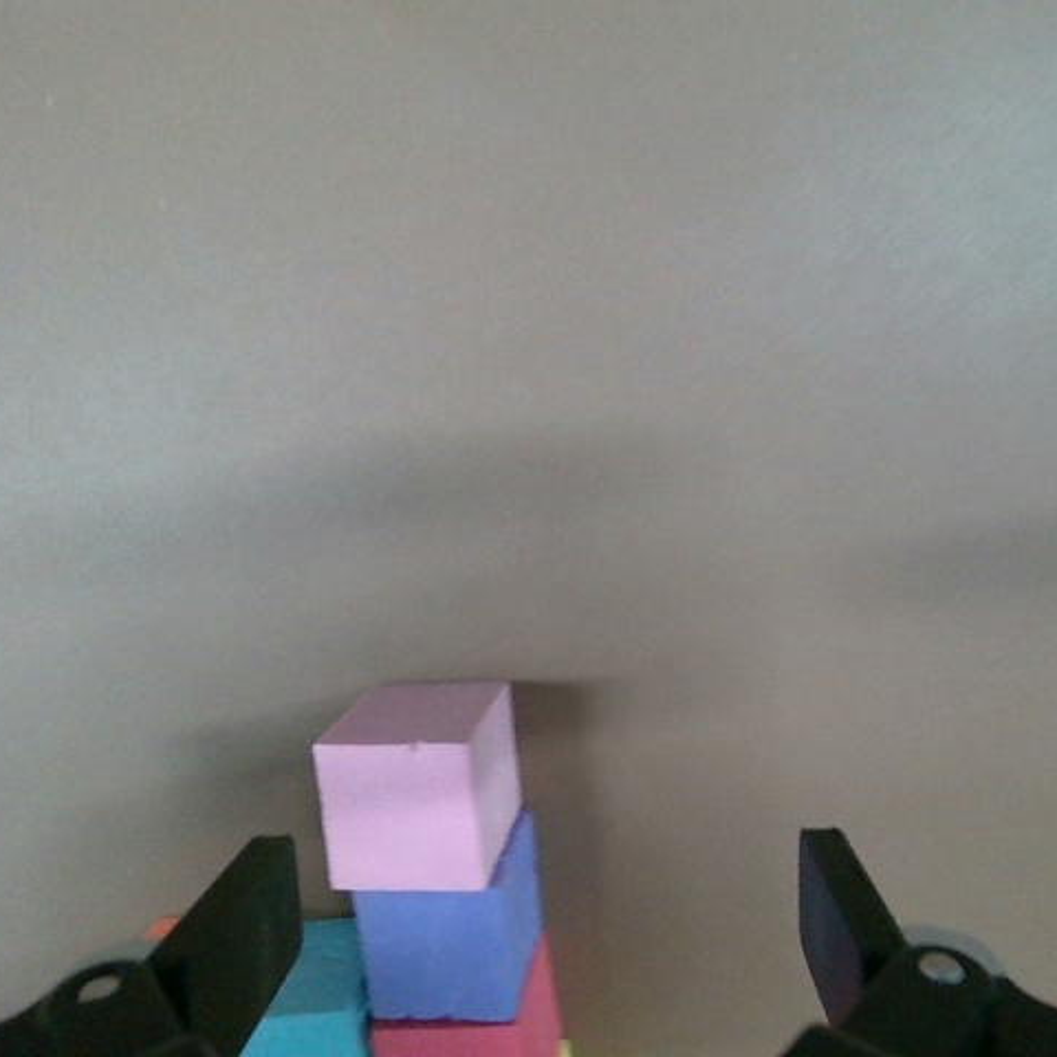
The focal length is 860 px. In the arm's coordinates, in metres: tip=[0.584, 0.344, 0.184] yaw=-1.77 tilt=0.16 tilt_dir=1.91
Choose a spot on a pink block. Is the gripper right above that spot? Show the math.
Pink block: pixel (415, 765)
Where the gripper would land: (642, 585)
Offset right in the picture ≈ -0.076 m
Offset up in the picture ≈ -0.052 m
Picture right, in the arm's axes = (cos(yaw), sin(yaw)) = (cos(-1.77), sin(-1.77)) = (-0.198, -0.980)
Picture up, in the arm's axes = (-sin(yaw), cos(yaw)) = (0.980, -0.198)
Move = offset right × picture right + offset up × picture up = -0.076 × (-0.198, -0.980) + (-0.052) × (0.980, -0.198) = (-0.036, 0.085) m
New position = tip + move = (0.584, 0.344) + (-0.036, 0.085) = (0.548, 0.429) m
Length of the move = √((-0.036)² + 0.085²) = 0.092 m
Lined up (within 0.02 m)? 0.092 ≥ 0.02, so no
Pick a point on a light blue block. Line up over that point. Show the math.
Light blue block: pixel (443, 952)
Where the gripper would land: (642, 585)
Offset right in the picture ≈ -0.071 m
Offset up in the picture ≈ -0.130 m
Picture right, in the arm's axes = (cos(yaw), sin(yaw)) = (cos(-1.77), sin(-1.77)) = (-0.198, -0.980)
Picture up, in the arm's axes = (-sin(yaw), cos(yaw)) = (0.980, -0.198)
Move = offset right × picture right + offset up × picture up = -0.071 × (-0.198, -0.980) + (-0.130) × (0.980, -0.198) = (-0.113, 0.095) m
New position = tip + move = (0.584, 0.344) + (-0.113, 0.095) = (0.471, 0.439) m
Length of the move = √((-0.113)² + 0.095²) = 0.148 m
Lined up already (within 0.02 m)? 0.148 ≥ 0.02, so no
